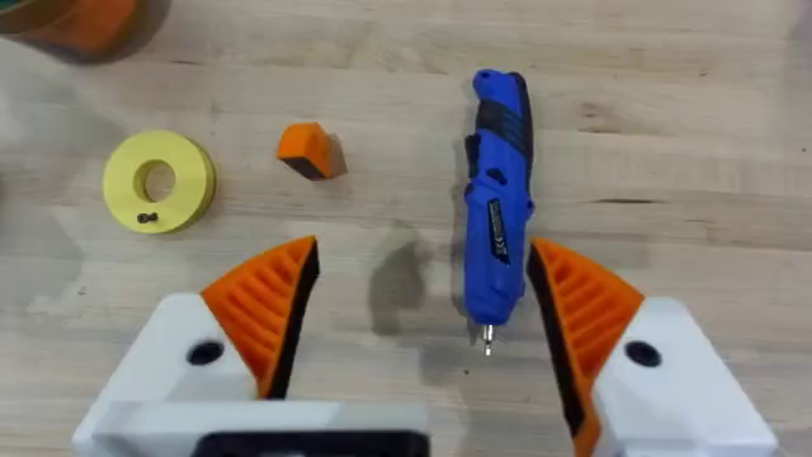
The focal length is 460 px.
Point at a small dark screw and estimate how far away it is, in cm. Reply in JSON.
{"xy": [145, 217], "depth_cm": 38.2}
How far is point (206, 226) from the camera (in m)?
0.401
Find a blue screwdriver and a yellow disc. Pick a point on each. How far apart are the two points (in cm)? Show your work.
Blue screwdriver: pixel (500, 144), depth ≈ 36.2 cm
Yellow disc: pixel (154, 147), depth ≈ 39.3 cm
Offset in the image plane ≈ 28.7 cm
Depth offset = 39.3 - 36.2 = 3.1 cm
Straight-line distance = sqrt(offset in the image plane^2 + depth offset^2) = sqrt(28.7^2 + 3.1^2) = 28.9 cm
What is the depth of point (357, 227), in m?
0.397
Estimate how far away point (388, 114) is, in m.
0.405
